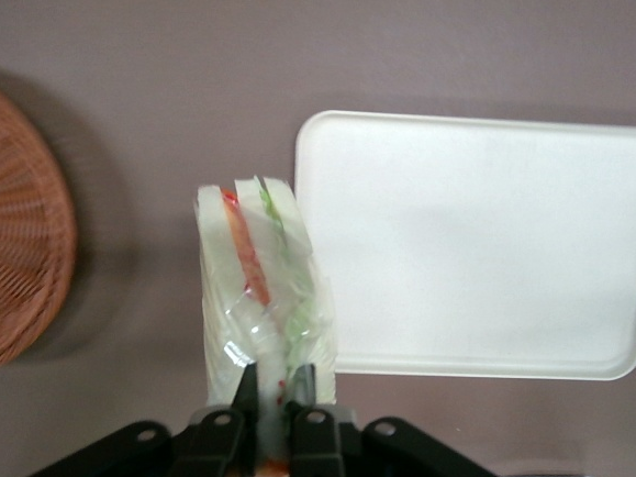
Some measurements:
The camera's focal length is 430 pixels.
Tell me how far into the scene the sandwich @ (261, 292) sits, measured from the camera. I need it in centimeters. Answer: 15.4
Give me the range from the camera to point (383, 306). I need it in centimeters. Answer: 44.7
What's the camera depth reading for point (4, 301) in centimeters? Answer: 43.2
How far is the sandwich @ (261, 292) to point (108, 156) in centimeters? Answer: 33.9
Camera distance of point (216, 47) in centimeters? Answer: 39.9
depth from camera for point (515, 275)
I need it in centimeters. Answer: 43.9
